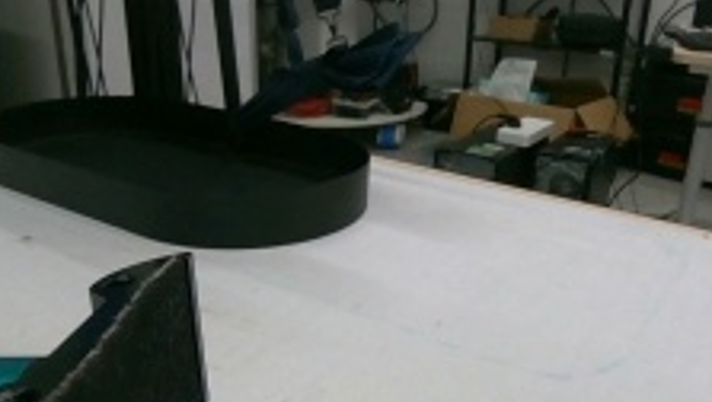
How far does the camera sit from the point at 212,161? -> Approximately 518 mm
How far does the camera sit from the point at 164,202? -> Approximately 374 mm
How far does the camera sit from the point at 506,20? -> Approximately 3305 mm
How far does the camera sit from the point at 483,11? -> Approximately 3546 mm
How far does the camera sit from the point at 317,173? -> Approximately 494 mm
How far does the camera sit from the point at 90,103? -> Approximately 578 mm
